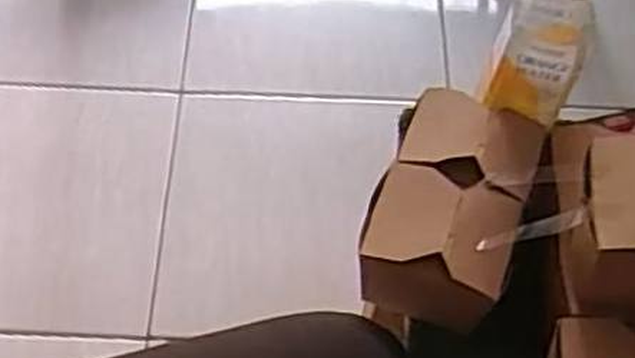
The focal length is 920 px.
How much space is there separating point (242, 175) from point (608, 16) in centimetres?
72.9

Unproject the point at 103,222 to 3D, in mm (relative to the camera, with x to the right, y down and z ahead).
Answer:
(-303, 62, 1298)

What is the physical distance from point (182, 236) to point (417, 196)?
0.699 meters

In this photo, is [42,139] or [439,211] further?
[42,139]

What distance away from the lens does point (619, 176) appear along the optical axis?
1.837ft

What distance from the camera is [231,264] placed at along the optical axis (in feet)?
4.141

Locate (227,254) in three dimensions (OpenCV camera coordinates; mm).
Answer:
(-125, 104, 1270)

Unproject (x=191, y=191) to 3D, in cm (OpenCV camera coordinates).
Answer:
(-18.2, 1.8, 132.3)

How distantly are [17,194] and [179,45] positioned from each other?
34.8 centimetres

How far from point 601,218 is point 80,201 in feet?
3.023

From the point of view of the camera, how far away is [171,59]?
4.676 feet

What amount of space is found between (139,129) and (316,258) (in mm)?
346

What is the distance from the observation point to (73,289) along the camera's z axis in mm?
1253

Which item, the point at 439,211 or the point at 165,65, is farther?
the point at 165,65

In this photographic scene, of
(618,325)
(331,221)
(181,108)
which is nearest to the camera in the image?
(618,325)

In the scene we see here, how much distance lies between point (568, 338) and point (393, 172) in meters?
0.164

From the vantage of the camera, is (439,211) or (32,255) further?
(32,255)

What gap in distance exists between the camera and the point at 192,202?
51.73 inches

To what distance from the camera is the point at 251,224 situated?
4.224 feet

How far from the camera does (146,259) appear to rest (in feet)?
4.181

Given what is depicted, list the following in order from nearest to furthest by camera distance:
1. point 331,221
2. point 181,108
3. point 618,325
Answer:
1. point 618,325
2. point 331,221
3. point 181,108

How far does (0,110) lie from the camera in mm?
1371

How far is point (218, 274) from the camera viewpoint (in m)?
1.256
